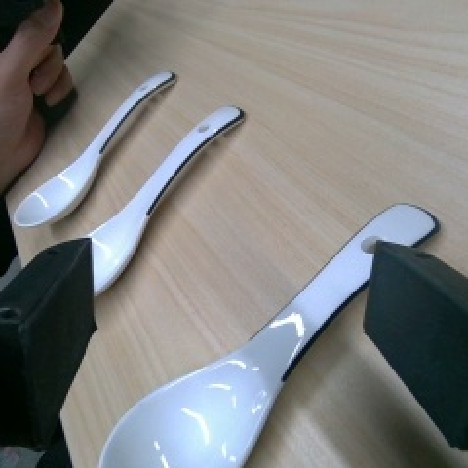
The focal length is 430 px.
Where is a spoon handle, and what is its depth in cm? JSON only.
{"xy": [402, 225], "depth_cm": 13.1}
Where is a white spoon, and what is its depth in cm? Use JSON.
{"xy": [116, 238], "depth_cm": 20.9}
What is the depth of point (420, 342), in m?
0.080
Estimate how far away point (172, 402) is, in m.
0.144
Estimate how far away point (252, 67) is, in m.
0.224
